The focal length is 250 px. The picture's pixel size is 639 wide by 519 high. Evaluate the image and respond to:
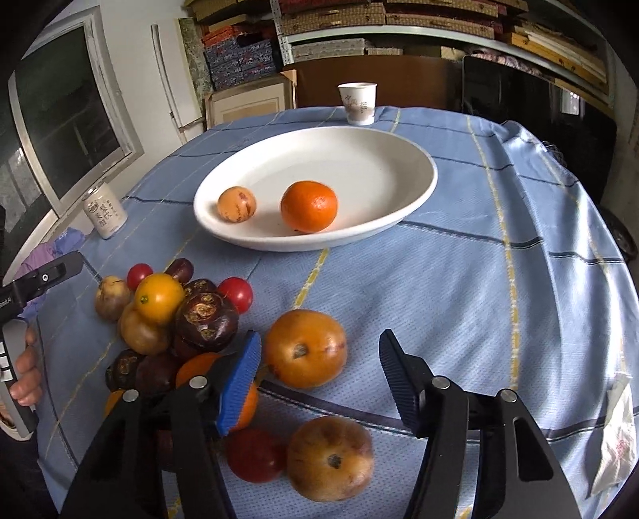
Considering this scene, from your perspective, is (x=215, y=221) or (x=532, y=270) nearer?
(x=532, y=270)

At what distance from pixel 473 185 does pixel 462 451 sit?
0.953 ft

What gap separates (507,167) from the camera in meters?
0.251

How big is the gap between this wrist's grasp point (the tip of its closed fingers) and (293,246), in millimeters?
69

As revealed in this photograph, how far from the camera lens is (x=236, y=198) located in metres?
0.215

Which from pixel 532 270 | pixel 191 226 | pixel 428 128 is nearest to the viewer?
pixel 532 270

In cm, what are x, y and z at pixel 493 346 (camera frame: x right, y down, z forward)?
(11.3, 4.9, 12.7)

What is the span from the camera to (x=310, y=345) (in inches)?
4.61

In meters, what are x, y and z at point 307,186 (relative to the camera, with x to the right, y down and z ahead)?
(-0.011, -0.066, 0.183)

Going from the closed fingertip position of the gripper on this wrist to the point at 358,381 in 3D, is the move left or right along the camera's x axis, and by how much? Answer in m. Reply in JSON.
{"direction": "right", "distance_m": 0.021}

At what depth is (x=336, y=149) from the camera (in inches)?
12.34

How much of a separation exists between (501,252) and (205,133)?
740 millimetres

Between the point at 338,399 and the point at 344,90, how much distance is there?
480 millimetres

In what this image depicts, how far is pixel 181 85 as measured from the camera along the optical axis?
1024 millimetres

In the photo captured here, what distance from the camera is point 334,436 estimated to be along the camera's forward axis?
89mm

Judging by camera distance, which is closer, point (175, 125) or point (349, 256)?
point (349, 256)

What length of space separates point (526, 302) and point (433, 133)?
0.358 m

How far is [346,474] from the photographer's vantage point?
0.077 meters

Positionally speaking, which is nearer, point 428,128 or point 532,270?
point 532,270

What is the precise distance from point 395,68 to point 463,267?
3.961 ft

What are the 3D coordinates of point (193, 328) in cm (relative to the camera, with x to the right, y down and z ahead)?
(-7.3, 3.2, 12.5)

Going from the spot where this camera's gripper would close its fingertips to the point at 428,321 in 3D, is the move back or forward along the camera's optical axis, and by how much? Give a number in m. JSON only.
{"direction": "forward", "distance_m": 0.020}

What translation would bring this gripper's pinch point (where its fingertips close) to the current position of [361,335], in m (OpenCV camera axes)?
(0.024, 0.004, 0.021)

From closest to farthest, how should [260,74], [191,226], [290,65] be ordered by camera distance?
[191,226]
[290,65]
[260,74]

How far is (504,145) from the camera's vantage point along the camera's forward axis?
29.9cm

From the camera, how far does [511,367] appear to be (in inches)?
4.48

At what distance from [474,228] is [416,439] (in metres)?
0.186
